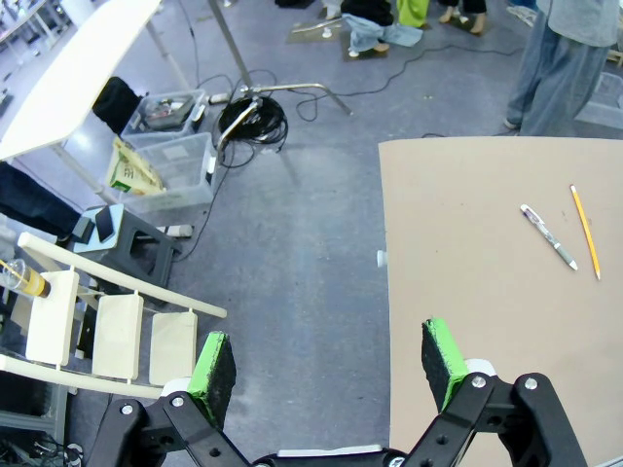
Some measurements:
distance camera pixel (x=83, y=393)
1: 1.0 m
2: 1.5 m
2
At what distance from the camera does pixel (x=349, y=213) appear?
1: 1.6 m
2: 0.7 m
1
Which is more close to camera, pixel (x=356, y=64) or pixel (x=503, y=120)?
1: pixel (x=356, y=64)
2: pixel (x=503, y=120)
2
camera to pixel (x=362, y=79) distance pls
1: 1.1 m
2: 1.9 m
3: 0.3 m
4: 0.6 m
2
What's the as-the-crow-flies distance from pixel (x=97, y=189) to pixel (x=543, y=186)?
1: 1.5 m
2: 2.4 m
1
Which is closer: pixel (x=97, y=189), pixel (x=543, y=186)?
1: pixel (x=97, y=189)
2: pixel (x=543, y=186)
2
Measure pixel (x=83, y=393) to pixel (x=362, y=79), straight line.
1: 8.7 m
2: 4.6 m
3: 16.4 m
4: 2.4 m
4
